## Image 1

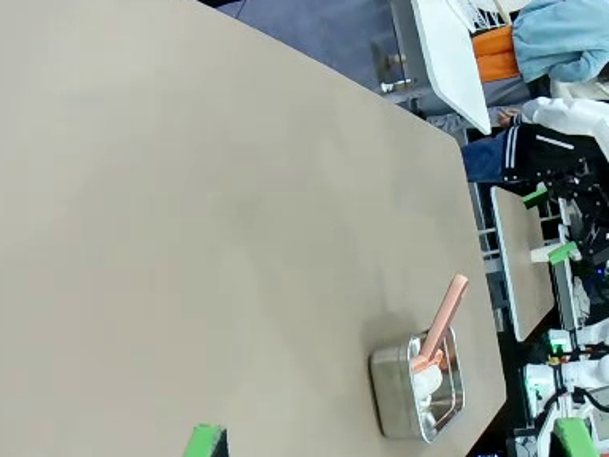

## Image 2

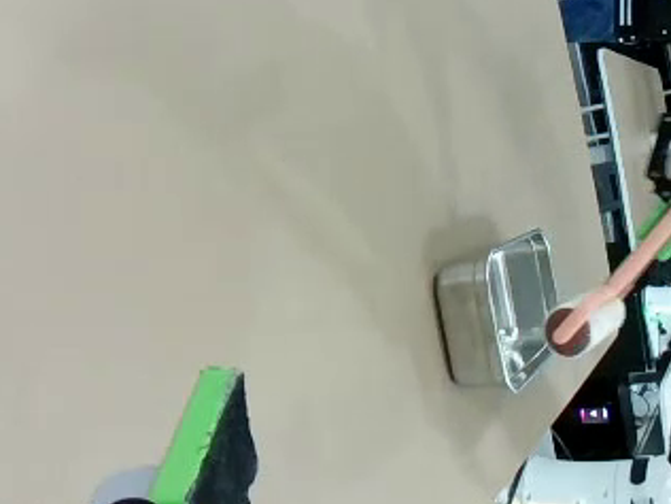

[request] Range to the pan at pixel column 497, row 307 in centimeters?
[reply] 63.1 centimeters
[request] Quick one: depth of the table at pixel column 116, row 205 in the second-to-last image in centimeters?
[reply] 37.9 centimeters
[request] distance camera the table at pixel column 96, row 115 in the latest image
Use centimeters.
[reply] 36.9 centimeters
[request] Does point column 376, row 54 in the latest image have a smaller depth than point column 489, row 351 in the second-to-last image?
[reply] yes
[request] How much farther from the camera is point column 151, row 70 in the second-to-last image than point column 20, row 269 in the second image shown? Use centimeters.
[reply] 11.1 centimeters
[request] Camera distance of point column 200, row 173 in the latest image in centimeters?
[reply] 43.2 centimeters
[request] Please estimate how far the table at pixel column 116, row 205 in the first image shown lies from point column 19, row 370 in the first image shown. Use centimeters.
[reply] 13.3 centimeters
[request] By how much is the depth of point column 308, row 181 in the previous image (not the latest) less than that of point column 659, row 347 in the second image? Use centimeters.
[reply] 146.4 centimeters
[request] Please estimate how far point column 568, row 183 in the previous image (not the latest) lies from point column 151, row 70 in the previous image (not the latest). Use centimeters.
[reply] 54.6 centimeters
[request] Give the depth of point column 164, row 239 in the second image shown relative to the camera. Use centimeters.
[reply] 40.2 centimeters
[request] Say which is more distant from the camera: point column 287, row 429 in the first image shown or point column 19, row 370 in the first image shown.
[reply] point column 287, row 429 in the first image shown
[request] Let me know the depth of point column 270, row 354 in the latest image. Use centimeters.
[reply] 46.5 centimeters
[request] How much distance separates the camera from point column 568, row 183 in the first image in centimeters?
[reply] 70.7 centimeters
